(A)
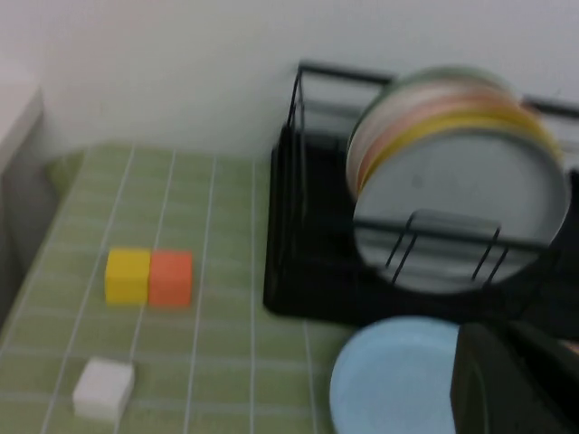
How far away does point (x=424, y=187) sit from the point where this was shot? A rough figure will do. 50 cm
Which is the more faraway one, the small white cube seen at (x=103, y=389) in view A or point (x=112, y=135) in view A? point (x=112, y=135) in view A
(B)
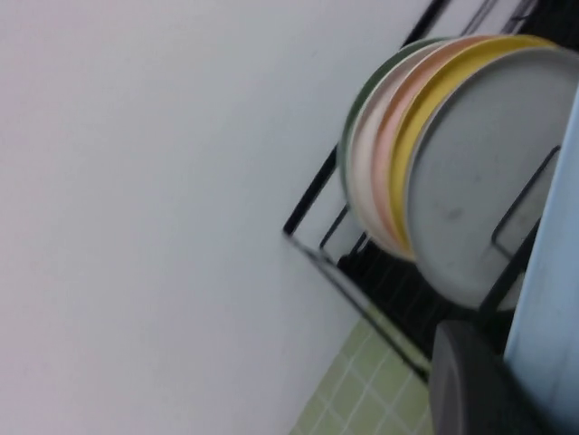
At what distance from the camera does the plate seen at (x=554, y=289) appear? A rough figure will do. 10 cm
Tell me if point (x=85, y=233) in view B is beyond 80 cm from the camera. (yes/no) no
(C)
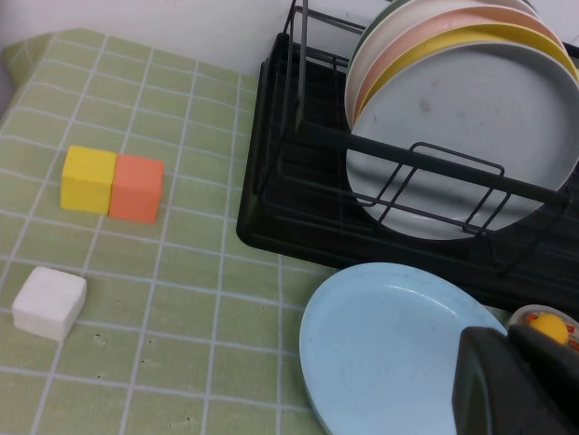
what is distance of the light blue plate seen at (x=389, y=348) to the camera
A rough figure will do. 45 cm
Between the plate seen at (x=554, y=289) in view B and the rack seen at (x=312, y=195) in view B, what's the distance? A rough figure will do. 52 cm
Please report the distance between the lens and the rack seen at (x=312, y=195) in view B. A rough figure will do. 62 cm
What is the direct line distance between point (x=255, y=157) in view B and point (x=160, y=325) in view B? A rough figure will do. 21 cm
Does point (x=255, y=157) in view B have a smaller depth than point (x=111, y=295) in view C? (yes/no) no
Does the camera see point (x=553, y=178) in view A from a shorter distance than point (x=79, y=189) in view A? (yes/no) yes
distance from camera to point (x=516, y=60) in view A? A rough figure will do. 67 cm
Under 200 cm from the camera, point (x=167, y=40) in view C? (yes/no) yes
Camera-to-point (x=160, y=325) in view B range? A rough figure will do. 60 cm
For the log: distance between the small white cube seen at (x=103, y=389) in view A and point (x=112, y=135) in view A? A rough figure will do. 41 cm
